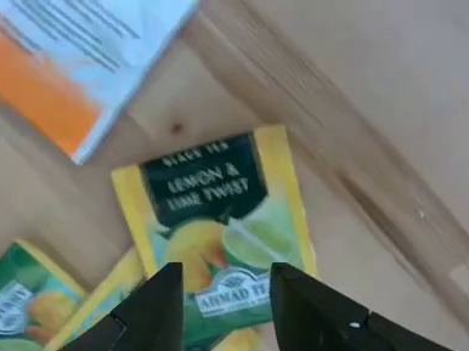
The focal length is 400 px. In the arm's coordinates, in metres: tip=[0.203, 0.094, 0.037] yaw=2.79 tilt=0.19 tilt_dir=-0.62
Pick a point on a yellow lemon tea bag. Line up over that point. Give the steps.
Yellow lemon tea bag: at (218, 244)
Where the gripper would land: (246, 235)
Error right in the picture: about -0.010 m
Error up in the picture: about -0.004 m
Picture right, in the arm's axes = (cos(yaw), sin(yaw)) = (cos(2.79), sin(2.79)) = (-0.939, 0.344)
Picture up, in the arm's axes = (-sin(yaw), cos(yaw)) = (-0.344, -0.939)
Move = error right * picture right + error up * picture up = -0.010 * (-0.939, 0.344) + (-0.004) * (-0.344, -0.939) = (0.011, 0.000) m
Goal = tip + move = (0.203, 0.094) + (0.011, 0.000) = (0.214, 0.094) m
Length of the move = sqrt(0.011^2 + 0.000^2) = 0.011 m
Lined up before the move (within 0.02 m)? 0.011 < 0.02, so yes
